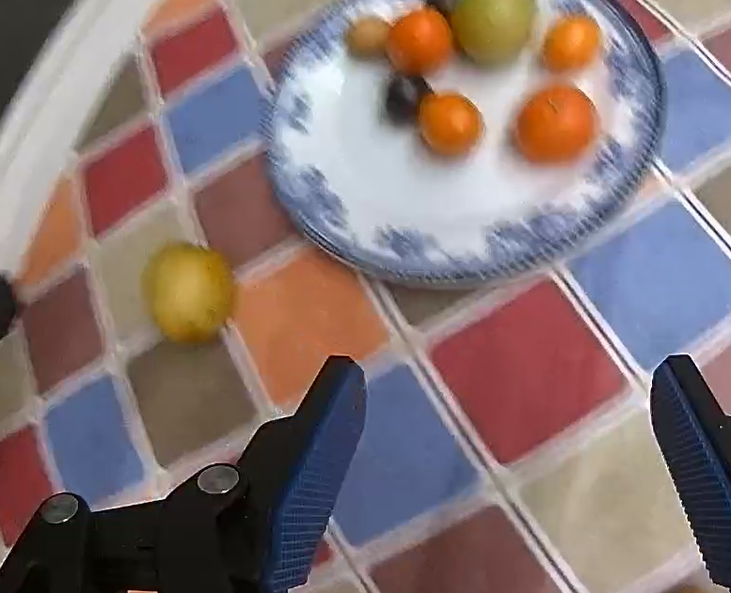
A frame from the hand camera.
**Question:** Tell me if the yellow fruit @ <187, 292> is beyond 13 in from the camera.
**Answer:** No.

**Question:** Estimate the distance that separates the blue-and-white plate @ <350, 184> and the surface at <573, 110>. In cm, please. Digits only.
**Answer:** 11.8

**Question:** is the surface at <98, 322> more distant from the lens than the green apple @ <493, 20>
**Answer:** Yes.

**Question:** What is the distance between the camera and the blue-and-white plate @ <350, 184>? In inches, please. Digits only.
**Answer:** 11.6

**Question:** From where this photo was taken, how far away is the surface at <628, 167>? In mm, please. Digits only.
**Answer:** 247

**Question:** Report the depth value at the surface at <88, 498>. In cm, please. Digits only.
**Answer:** 29.0

